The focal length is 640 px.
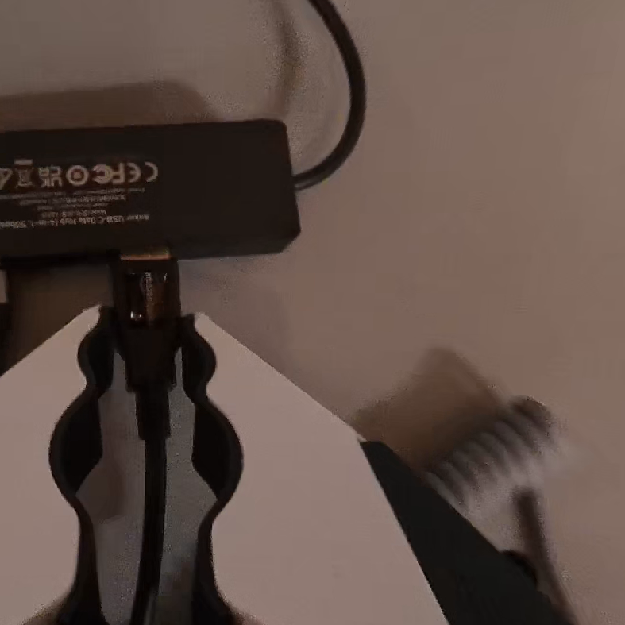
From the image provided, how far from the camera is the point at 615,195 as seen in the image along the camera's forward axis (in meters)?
0.233

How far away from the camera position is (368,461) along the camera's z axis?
95 millimetres

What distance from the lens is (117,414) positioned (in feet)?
0.494

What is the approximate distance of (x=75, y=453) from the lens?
94 millimetres

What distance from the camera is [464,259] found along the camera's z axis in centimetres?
20.4
